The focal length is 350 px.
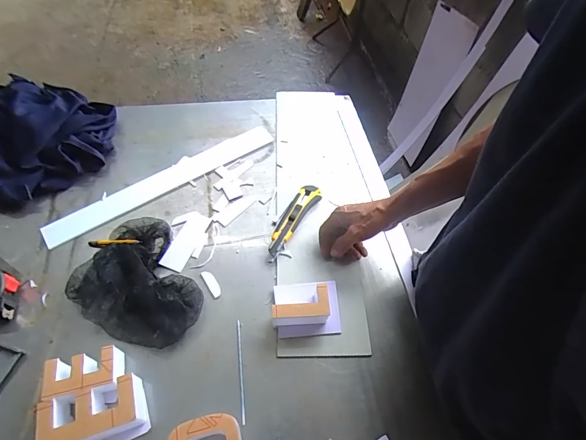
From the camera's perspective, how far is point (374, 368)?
50.8 centimetres

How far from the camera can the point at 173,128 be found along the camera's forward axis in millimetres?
754

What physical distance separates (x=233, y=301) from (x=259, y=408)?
6.14 inches

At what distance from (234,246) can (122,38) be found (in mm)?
2253

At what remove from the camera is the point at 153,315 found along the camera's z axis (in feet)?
1.648

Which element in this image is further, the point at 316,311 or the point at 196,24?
the point at 196,24

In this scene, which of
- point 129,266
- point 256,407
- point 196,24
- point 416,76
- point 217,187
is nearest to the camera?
point 256,407

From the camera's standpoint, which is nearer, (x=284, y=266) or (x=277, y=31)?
(x=284, y=266)

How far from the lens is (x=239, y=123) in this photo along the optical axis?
0.788 meters

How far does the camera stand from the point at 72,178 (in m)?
0.656

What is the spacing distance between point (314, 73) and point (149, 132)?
1773 mm

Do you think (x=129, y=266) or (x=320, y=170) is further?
(x=320, y=170)

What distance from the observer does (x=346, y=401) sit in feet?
1.576

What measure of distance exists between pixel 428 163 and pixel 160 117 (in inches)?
42.55

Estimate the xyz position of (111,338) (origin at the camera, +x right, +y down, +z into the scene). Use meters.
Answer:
(-0.262, 0.171, 0.509)

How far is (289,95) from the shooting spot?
843 mm

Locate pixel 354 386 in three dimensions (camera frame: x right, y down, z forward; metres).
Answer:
(0.086, 0.232, 0.492)

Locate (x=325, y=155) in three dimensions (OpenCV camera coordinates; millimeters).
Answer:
(68, -134, 737)

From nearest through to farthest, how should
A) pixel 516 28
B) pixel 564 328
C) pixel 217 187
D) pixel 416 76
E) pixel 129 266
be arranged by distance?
pixel 564 328
pixel 129 266
pixel 217 187
pixel 516 28
pixel 416 76

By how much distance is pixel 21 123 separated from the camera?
2.014ft

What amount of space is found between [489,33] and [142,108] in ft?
3.837

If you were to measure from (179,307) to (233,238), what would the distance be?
151 mm

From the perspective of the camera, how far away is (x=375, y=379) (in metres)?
0.498
